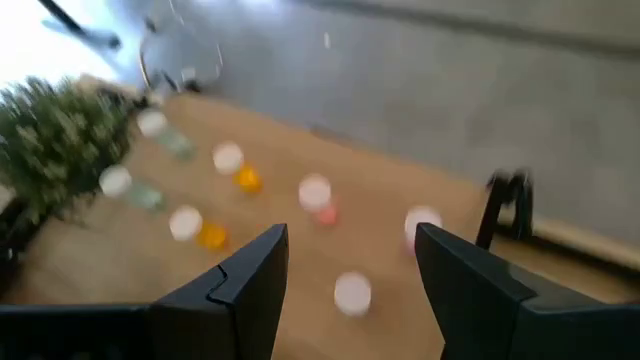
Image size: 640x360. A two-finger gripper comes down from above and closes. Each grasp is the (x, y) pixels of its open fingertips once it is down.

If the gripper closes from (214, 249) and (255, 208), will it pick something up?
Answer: No

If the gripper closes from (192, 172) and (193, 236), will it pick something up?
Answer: No

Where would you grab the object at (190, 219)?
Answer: [[188, 256], [215, 211]]

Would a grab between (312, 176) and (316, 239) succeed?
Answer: Yes

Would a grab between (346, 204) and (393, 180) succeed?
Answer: No

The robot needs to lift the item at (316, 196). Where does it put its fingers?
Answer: [[298, 218], [343, 193]]

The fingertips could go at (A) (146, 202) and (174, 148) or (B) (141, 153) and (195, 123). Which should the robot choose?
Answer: B

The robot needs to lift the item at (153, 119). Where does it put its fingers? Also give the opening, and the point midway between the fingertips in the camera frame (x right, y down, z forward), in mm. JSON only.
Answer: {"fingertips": [[149, 150], [181, 120]], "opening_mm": 47, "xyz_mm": [-178, -49, 358]}

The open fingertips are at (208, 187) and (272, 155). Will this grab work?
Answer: Yes

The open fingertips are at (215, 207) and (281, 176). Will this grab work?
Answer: No

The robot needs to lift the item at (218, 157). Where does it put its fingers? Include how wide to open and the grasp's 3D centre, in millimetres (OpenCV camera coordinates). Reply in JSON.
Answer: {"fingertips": [[222, 188], [258, 156]], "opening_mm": 47, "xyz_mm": [-85, -8, 323]}

